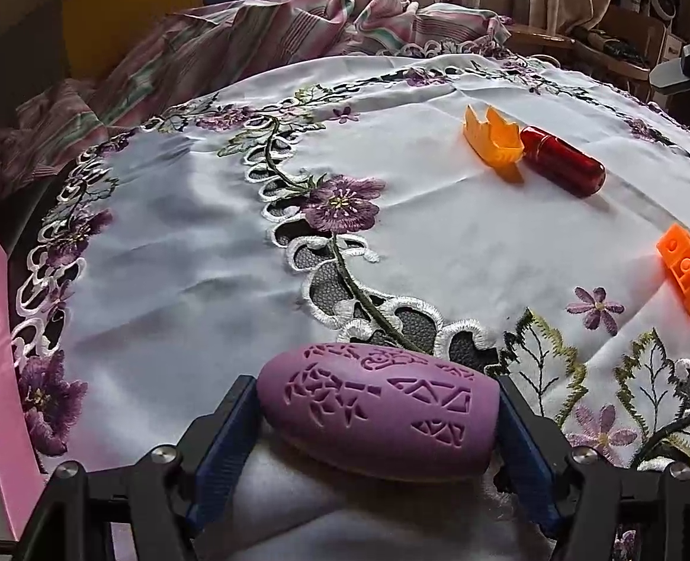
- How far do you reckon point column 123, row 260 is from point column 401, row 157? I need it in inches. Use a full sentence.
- Taking depth into account, point column 123, row 260 and point column 401, row 157 are 7.7 inches apart.
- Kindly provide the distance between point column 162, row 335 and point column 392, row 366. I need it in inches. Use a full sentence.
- The vector from point column 162, row 335 to point column 392, row 366 has a length of 4.1 inches.
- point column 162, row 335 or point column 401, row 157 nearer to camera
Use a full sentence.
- Weighing point column 162, row 335 against point column 401, row 157 for camera distance, the nearer is point column 162, row 335.
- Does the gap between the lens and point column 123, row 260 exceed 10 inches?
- No
